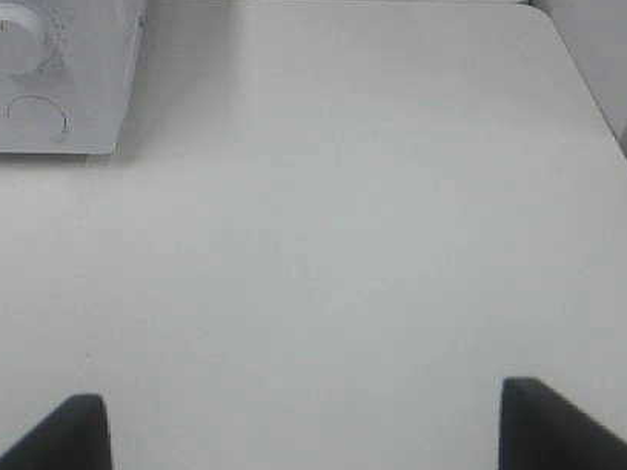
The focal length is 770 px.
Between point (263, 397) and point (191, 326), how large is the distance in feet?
0.203

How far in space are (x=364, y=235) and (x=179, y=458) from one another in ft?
0.613

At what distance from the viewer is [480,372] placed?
1.399ft

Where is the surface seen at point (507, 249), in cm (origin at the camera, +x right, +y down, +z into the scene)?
(12.4, 0.9, 49.3)

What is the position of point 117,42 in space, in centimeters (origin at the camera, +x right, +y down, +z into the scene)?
(-13.0, -12.8, 50.8)

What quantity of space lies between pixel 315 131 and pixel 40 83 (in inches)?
7.63

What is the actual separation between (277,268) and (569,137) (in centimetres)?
25.4

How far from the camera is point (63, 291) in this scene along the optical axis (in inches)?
17.59

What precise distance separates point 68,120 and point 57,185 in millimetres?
46

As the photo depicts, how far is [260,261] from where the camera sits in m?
0.472

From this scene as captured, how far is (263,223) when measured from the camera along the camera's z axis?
0.495 metres

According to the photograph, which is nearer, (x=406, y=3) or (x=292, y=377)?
(x=292, y=377)

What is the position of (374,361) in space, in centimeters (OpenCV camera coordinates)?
(3.4, 7.0, 42.7)

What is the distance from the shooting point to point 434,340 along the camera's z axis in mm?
440

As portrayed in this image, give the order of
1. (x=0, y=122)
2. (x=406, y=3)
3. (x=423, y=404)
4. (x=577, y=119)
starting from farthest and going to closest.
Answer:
(x=406, y=3), (x=577, y=119), (x=0, y=122), (x=423, y=404)

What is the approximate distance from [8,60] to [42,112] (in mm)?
53

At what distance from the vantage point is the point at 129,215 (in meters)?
0.492

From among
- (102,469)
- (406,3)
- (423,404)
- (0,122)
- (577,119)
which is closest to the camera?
(102,469)

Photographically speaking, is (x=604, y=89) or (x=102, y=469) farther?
(x=604, y=89)

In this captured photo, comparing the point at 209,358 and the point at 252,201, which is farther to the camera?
the point at 252,201

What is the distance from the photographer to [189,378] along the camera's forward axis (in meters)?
0.411

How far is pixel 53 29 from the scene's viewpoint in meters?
0.439

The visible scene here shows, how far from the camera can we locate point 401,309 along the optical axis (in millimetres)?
453
